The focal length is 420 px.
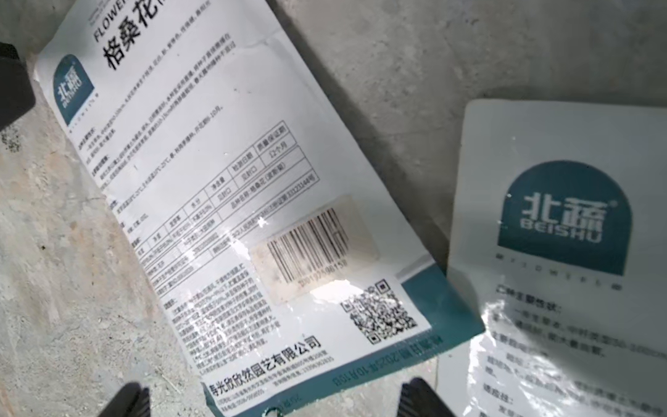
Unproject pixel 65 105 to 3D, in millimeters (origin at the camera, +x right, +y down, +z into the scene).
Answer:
(-119, -42, 164)

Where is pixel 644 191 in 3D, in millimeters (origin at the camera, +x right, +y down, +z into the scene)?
(71, -5, 111)

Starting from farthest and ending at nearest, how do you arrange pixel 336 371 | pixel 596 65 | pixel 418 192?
pixel 336 371, pixel 418 192, pixel 596 65

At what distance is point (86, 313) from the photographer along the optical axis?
0.634 feet

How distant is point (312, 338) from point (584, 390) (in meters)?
0.076

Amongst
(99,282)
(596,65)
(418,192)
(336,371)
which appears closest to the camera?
(596,65)

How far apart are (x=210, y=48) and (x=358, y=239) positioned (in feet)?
0.249

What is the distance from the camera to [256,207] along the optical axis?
14.3 centimetres

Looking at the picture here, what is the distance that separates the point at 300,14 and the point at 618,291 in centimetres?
10.8

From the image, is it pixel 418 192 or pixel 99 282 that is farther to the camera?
pixel 99 282

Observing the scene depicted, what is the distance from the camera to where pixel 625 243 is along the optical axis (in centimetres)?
11.4

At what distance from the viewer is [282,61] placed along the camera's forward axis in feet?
0.419

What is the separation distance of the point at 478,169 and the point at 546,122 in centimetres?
1.9

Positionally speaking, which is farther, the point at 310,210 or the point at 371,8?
the point at 310,210

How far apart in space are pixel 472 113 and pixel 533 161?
1.8 cm

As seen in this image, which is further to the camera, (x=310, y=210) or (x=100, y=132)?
(x=100, y=132)

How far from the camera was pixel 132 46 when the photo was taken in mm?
141

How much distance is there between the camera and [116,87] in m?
0.149

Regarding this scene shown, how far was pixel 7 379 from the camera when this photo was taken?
0.236m

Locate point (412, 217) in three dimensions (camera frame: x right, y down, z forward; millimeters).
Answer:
(22, 2, 130)

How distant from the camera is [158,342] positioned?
17.9 centimetres

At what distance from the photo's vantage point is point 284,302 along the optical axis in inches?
5.89
